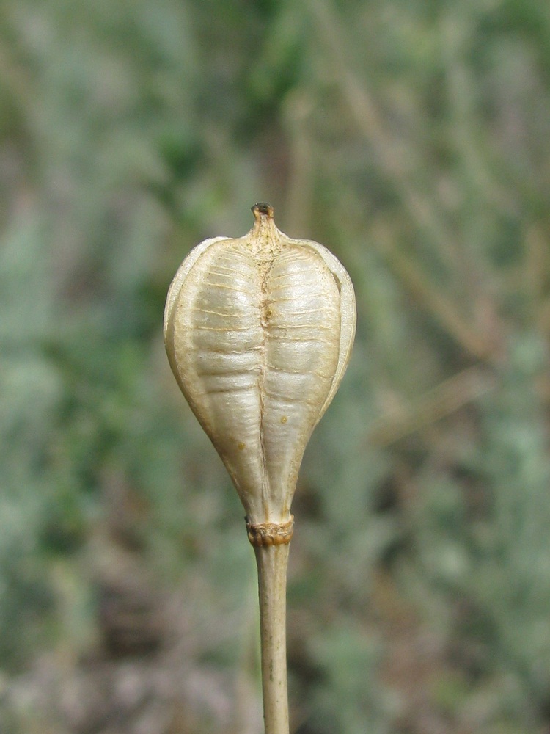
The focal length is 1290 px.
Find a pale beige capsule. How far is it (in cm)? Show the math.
Pixel: (261, 351)
Edges: (259, 204), (261, 521)
Size in the image = sqrt((261 - 259)^2 + (521 - 204)^2) = 317 px
Actual size: about 2.8 cm
Distance from the camera = focal length * actual size / size in the image = 1290 * 2.8 / 317 = 11.4 cm
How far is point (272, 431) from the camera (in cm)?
11.4
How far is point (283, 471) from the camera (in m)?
0.115
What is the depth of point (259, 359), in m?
0.114
